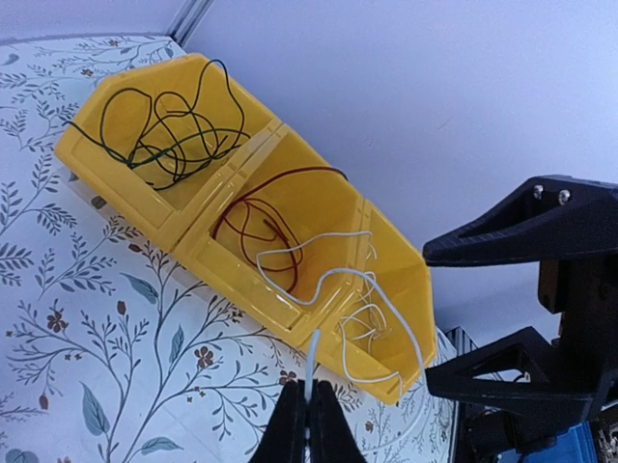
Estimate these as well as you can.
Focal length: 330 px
Operator: Could you estimate how far the point at column 505, row 16 is from the camera, in m?
Robot: approx. 0.323 meters
Operator: what depth is the point at column 293, row 166 at
(Unit: m)
Robot: approx. 0.335 meters
Operator: How far back from the lens is the point at column 323, row 42, in m?
Robot: approx. 0.429 meters
